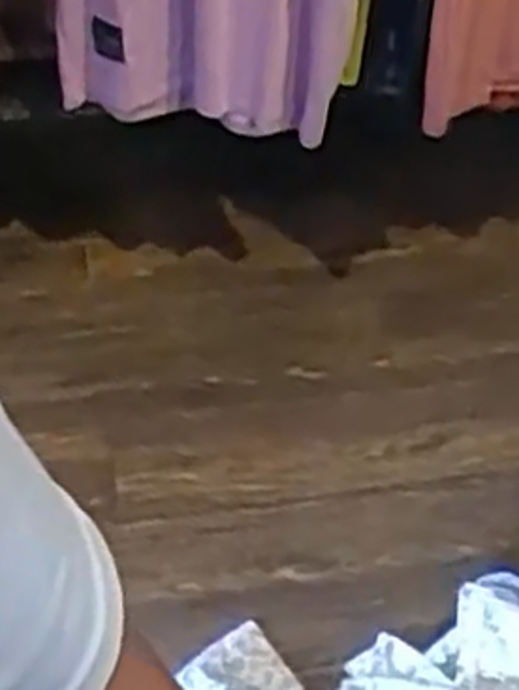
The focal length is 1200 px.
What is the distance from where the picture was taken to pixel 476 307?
6.467 ft

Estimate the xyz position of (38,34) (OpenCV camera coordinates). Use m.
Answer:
(-0.356, -0.500, 1.904)

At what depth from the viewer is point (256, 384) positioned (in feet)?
6.169

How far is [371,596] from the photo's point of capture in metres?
1.640

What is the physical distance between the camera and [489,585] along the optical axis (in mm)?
1556

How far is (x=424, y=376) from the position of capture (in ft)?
6.153

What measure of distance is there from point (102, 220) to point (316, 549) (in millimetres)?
683

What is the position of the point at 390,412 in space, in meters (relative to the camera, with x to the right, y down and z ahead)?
(0.199, 0.102, 1.830)

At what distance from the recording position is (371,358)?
1892mm

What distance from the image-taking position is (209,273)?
1979 millimetres

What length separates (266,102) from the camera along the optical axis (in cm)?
170.4

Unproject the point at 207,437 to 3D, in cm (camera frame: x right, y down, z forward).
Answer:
(-7.8, 13.9, 183.4)

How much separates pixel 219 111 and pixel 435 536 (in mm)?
675

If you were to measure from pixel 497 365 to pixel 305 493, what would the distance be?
0.385 metres

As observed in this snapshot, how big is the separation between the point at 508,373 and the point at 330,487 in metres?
0.351

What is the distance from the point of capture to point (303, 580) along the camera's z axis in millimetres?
1676
